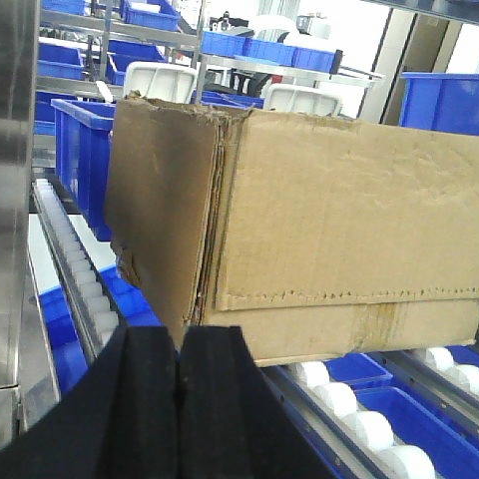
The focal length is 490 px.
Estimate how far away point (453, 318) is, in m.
0.464
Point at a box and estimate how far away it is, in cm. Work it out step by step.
Position in the image: (334, 237)
Opposite edges: (289, 361), (315, 117)
Apparent size = sqrt((315 - 289)**2 + (361 - 117)**2) = 245 px
True size ~ 19.6 cm
Depth = focal length * true size / apparent size = 490 * 19.6 / 245 = 39.2 cm
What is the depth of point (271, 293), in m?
0.374
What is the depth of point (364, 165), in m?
0.371
